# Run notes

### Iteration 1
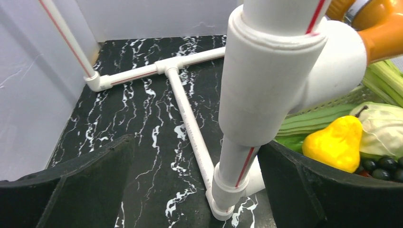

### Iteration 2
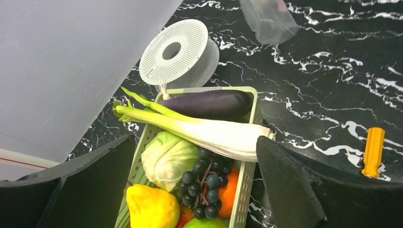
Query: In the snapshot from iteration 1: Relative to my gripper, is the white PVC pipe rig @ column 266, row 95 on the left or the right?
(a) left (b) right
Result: (b) right
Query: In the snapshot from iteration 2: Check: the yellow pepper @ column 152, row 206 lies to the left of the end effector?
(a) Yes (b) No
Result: (a) Yes
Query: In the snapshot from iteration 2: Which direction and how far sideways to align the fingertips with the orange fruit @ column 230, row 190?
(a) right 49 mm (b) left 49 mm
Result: (a) right 49 mm
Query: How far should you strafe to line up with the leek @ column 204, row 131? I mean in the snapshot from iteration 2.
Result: Right 11 mm.
